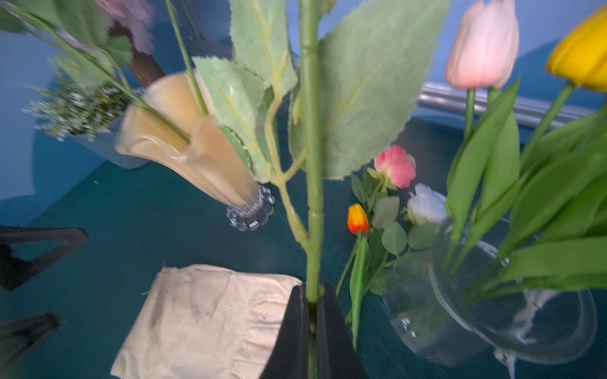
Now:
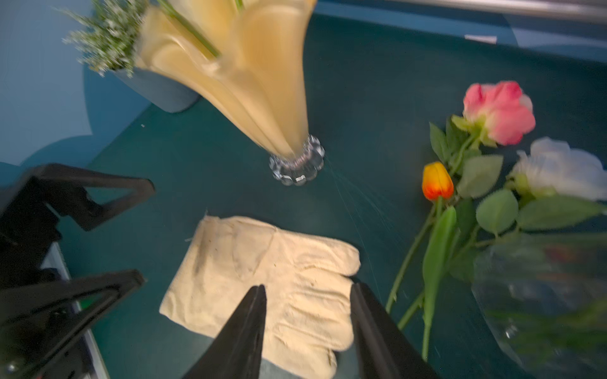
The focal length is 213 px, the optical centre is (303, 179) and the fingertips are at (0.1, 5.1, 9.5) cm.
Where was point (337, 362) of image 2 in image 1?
out of view
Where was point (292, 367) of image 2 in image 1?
out of view
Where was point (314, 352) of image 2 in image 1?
out of view
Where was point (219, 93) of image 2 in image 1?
[185, 168]
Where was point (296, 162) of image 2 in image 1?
[249, 210]
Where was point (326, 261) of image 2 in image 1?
[275, 295]
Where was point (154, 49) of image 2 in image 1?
[134, 143]
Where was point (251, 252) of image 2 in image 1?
[209, 297]
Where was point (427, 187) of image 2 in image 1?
[350, 224]
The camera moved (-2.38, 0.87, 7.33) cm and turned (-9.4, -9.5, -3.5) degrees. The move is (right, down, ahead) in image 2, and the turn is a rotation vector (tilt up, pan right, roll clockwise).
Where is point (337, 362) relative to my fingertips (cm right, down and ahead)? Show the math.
In image 1: out of view, so can't triangulate
Depth: about 23.3 cm
Right of the camera: about 3.7 cm
Down from the camera: about 18.7 cm
Offset = (right, down, depth) - fingertips = (3.7, 18.7, 23.3) - (0.1, 5.1, 9.5) = (3.6, 13.6, 13.8) cm
Between the fingers? no
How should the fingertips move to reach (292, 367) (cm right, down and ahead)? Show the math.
In image 1: out of view, so can't triangulate
Depth: about 23.6 cm
Right of the camera: about -1.2 cm
Down from the camera: about 19.5 cm
Offset = (right, down, depth) - fingertips = (-1.2, 19.5, 23.6) - (0.1, 5.1, 9.5) = (-1.3, 14.4, 14.1) cm
Between the fingers? no
